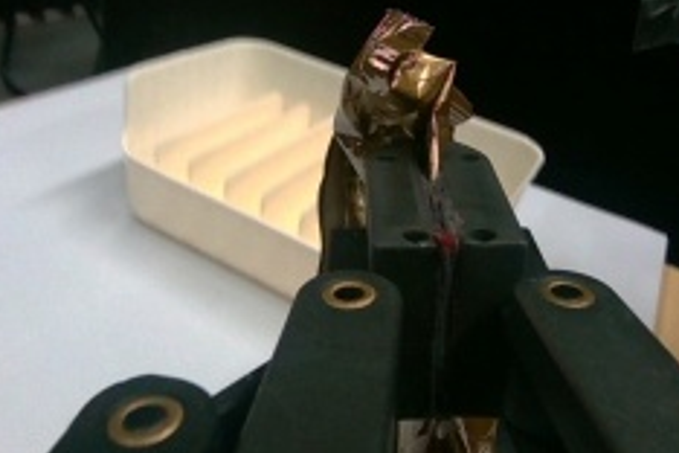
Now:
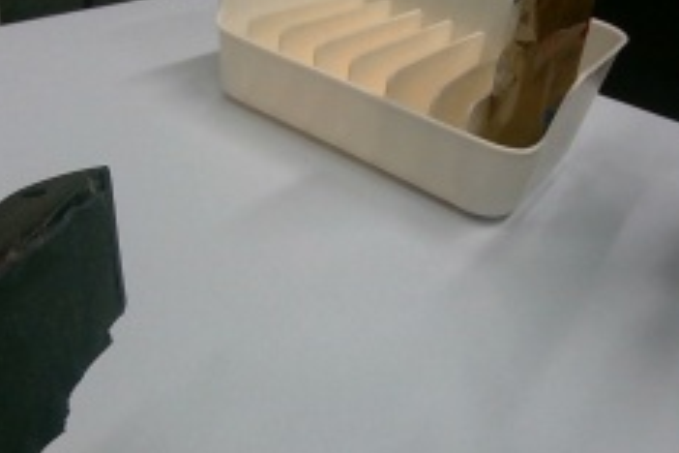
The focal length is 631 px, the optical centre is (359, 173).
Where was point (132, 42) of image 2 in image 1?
[37, 151]
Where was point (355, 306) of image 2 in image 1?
out of view
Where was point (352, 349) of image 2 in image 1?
out of view
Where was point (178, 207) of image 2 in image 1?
[78, 371]
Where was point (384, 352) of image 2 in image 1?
out of view
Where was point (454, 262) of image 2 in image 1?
hidden
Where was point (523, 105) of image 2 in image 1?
hidden
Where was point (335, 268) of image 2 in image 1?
hidden
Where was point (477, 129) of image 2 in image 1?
hidden
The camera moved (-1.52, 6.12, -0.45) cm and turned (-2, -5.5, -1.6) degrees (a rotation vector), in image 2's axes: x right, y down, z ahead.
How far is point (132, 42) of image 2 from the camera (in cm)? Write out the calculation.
Match in image 1: (37, 151)
Lens distortion: small
Without the rotation = (37, 151) rotated by (2, 5.5, 1.6) degrees = (110, 122)
Shift in y = 122 − 42 = 80 px
Pixels from centre = 122 − 173 = -51 px
Depth = (focal length × move down − pixels from centre × move ahead) ÷ shift = (631 × 6.12 − (-51) × (-0.45)) ÷ 80 = (3861.72 − 22.95) ÷ 80 = 3838.77 ÷ 80 = 48.0 cm
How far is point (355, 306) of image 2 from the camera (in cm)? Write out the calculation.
Match in image 1: out of view, so can't triangulate
Depth by eye ≈ 27.3 cm
